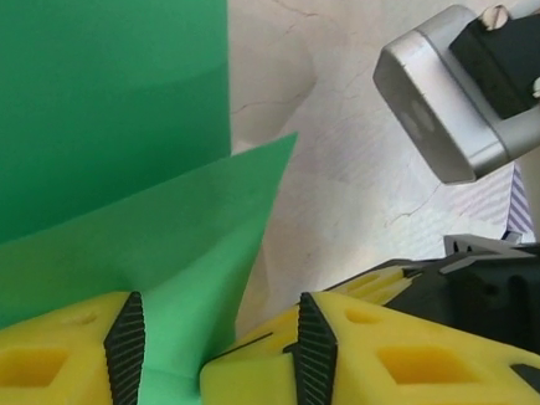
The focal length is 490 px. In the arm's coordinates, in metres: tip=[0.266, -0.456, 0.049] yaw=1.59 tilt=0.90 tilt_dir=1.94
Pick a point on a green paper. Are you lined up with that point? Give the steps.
Green paper: at (180, 241)
Spot straight below the gripper: (128, 274)
Offset right in the image ≈ 0.016 m
Offset up in the image ≈ 0.003 m
Image right, in the arm's axes = (cos(yaw), sin(yaw)) = (cos(1.59), sin(1.59)) = (-0.019, 1.000)
Image up, in the arm's axes = (-sin(yaw), cos(yaw)) = (-1.000, -0.019)
Move = offset right · image right + offset up · image up = 0.016 · (-0.019, 1.000) + 0.003 · (-1.000, -0.019) = (-0.003, 0.016) m
Target = tip + move = (0.266, -0.456) + (-0.003, 0.016) = (0.263, -0.440) m
Distance to move = √((-0.003)² + 0.016²) = 0.016 m
Lined up (within 0.02 m)? 0.016 < 0.02, so yes
